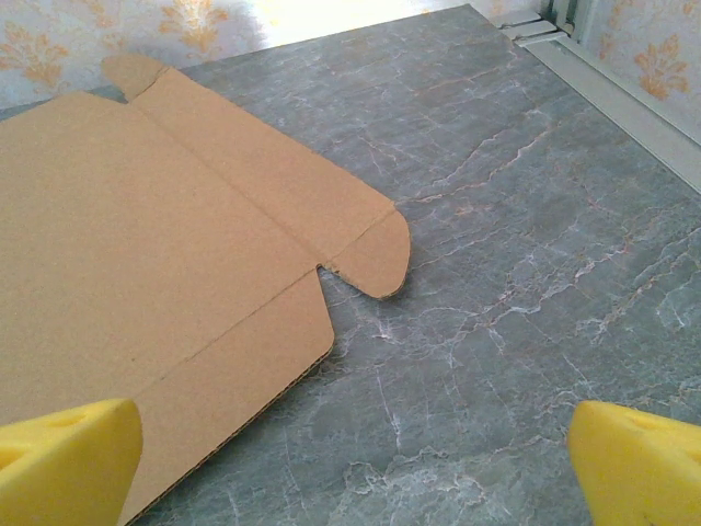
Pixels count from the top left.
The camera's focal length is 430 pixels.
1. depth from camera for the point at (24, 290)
About 23.0 cm.
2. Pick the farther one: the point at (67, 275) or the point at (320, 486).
The point at (67, 275).
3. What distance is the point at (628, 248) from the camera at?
About 19.5 cm.
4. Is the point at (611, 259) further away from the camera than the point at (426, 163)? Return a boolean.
False
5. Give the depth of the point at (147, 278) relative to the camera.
About 22.4 cm.
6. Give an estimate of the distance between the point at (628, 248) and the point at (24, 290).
About 30.8 cm.
